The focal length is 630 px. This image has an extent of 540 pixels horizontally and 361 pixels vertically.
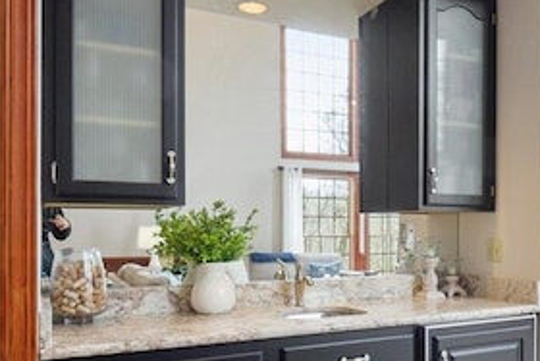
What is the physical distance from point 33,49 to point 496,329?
1.99 m

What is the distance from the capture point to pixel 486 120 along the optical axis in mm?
3009

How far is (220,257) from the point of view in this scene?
2.69 m

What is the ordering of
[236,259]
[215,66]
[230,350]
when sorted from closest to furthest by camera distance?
[230,350] < [236,259] < [215,66]

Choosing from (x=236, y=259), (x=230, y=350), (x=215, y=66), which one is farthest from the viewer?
(x=215, y=66)

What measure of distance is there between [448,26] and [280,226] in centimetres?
128

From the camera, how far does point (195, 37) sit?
10.7 feet

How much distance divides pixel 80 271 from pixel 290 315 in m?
0.80

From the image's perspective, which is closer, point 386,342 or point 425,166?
point 386,342

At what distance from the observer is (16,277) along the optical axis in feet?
6.41

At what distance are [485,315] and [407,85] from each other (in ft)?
3.68

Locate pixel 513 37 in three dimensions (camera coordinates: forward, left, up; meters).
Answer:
(2.95, -1.18, 0.70)

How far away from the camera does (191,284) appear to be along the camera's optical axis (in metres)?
2.70

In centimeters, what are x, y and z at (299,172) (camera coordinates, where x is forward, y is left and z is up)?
(347, -17, 4)

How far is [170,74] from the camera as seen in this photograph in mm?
2477

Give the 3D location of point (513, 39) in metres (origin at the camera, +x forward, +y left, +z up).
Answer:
(2.95, -1.18, 0.69)

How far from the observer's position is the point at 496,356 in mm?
2552

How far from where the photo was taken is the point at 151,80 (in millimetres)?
2456

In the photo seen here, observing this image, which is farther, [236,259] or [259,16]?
[259,16]

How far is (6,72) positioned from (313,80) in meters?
1.86

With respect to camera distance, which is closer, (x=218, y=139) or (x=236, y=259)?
(x=236, y=259)

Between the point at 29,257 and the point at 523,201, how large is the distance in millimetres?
2046

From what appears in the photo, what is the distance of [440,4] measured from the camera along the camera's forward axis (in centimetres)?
295
